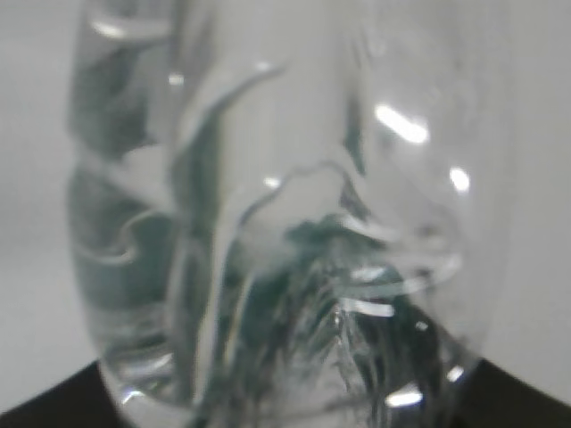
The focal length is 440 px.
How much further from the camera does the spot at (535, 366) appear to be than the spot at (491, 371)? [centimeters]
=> Approx. 26.6 centimetres
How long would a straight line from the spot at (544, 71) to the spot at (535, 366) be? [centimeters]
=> Approx. 22.7 centimetres
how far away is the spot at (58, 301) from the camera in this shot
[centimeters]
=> Approx. 35.3 centimetres
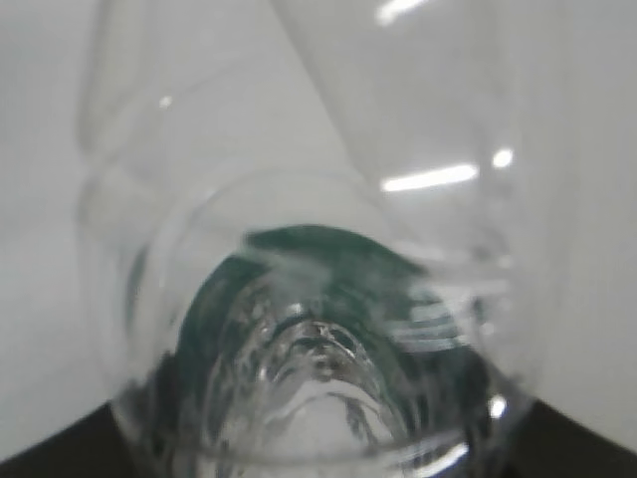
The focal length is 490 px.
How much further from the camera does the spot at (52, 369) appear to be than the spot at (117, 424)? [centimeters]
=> Approx. 21.7 centimetres
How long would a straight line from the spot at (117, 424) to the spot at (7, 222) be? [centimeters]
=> Approx. 27.8 centimetres
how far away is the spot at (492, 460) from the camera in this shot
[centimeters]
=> Approx. 6.3 centimetres
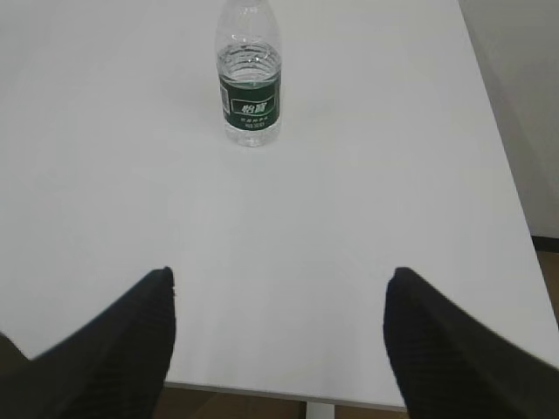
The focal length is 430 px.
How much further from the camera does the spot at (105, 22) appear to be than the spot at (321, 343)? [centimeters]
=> Approx. 22.5 centimetres
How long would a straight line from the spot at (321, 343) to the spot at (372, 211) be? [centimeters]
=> Approx. 14.1 centimetres
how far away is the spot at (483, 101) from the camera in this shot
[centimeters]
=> Approx. 52.5 centimetres
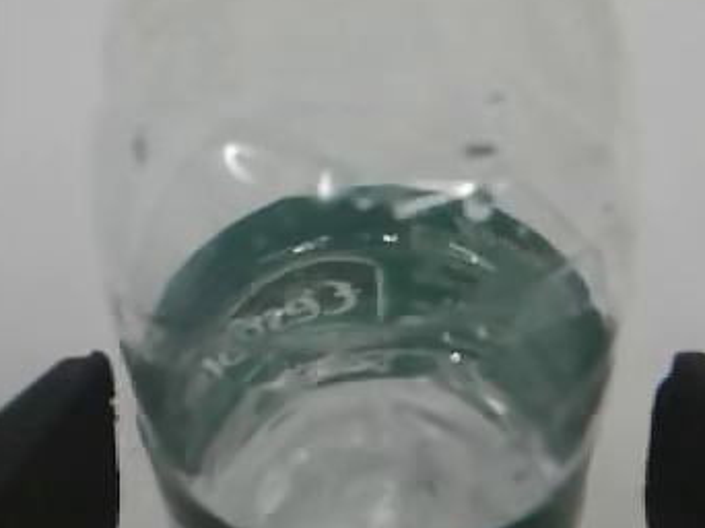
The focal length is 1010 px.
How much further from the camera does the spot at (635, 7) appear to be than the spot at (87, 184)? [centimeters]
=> Approx. 6.1 centimetres
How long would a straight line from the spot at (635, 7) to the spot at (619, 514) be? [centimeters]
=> Approx. 19.7 centimetres
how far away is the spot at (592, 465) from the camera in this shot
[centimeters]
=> Approx. 20.9 centimetres
